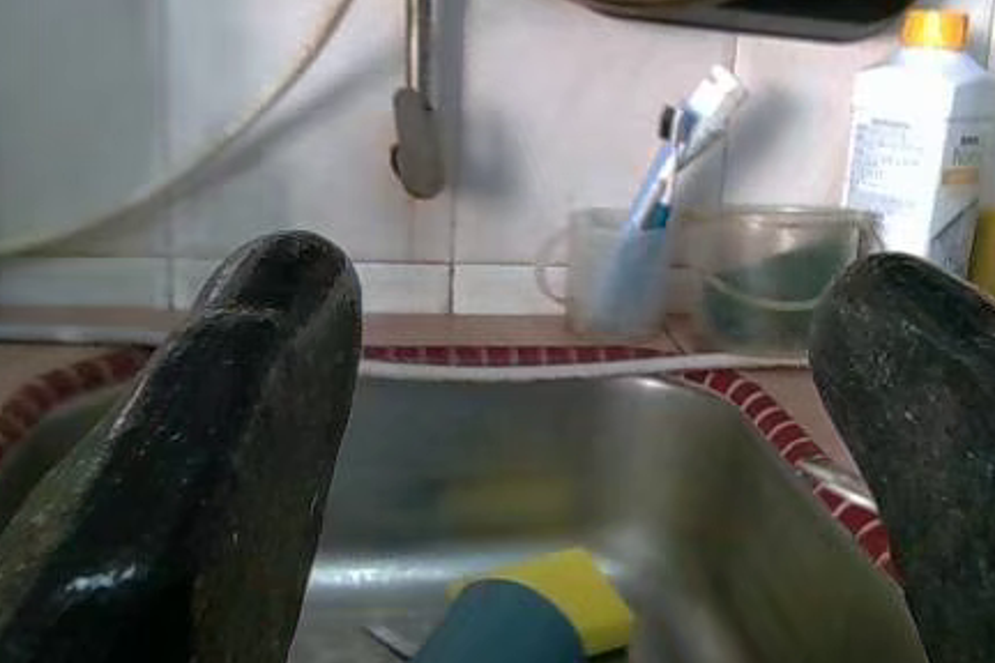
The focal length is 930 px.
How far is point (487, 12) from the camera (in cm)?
62.9
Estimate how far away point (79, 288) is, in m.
0.63
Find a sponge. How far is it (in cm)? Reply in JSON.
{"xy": [567, 578], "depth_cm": 58.2}
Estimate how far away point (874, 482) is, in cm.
9.2
